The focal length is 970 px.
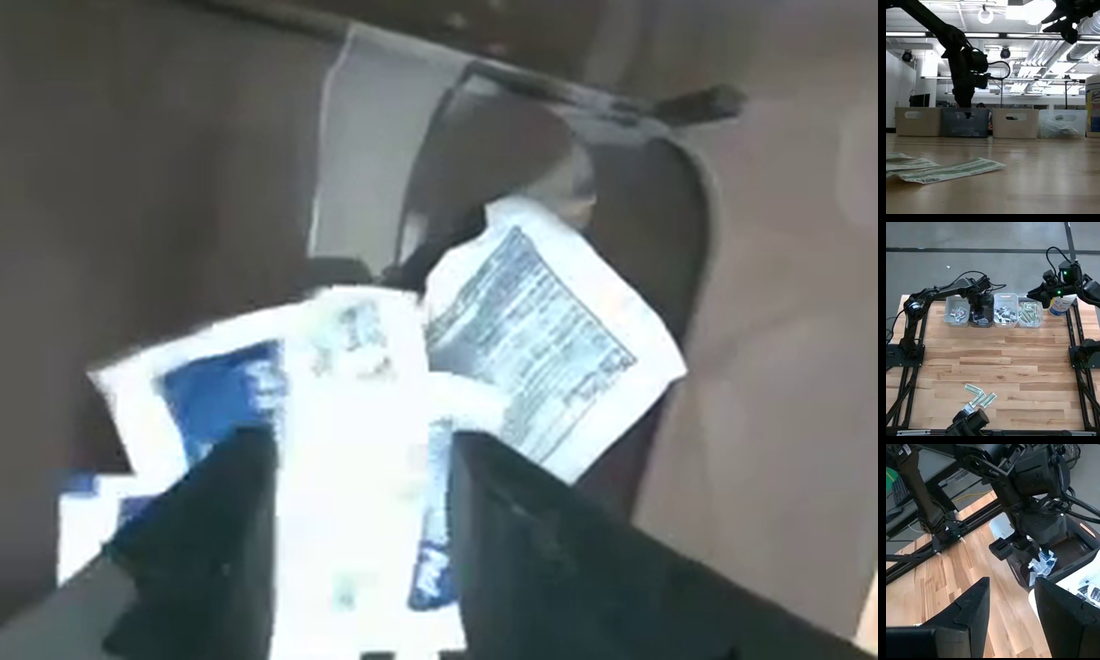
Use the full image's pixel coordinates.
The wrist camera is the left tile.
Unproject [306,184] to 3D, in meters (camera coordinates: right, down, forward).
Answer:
(-0.022, -0.024, 0.158)

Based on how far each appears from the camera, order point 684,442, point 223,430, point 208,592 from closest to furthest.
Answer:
point 208,592 → point 223,430 → point 684,442

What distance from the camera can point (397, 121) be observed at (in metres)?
0.161

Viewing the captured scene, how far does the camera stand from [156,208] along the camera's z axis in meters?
0.152

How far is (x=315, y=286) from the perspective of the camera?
0.160 m

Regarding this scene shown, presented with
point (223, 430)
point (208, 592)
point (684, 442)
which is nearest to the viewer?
point (208, 592)

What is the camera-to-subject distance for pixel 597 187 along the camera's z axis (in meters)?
0.171

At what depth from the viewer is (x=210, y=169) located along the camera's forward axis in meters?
0.154

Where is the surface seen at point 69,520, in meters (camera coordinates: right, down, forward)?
(-0.056, 0.029, 0.141)

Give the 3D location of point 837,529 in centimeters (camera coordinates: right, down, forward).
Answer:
(7.3, 3.7, 19.3)

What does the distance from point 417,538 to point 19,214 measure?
0.268 feet

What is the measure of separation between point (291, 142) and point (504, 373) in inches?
2.01

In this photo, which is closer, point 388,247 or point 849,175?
point 388,247

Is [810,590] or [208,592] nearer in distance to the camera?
[208,592]

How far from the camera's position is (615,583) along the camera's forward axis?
7.4 cm

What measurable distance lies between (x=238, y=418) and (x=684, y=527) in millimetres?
87

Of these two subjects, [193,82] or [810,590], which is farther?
[810,590]

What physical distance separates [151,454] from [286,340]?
1.05 inches

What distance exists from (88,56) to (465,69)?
0.202 feet

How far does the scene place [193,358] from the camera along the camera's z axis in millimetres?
140

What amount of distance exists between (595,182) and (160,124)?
0.241 ft

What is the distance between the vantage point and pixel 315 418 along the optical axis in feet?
0.482

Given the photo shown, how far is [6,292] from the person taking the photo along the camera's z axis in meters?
0.148
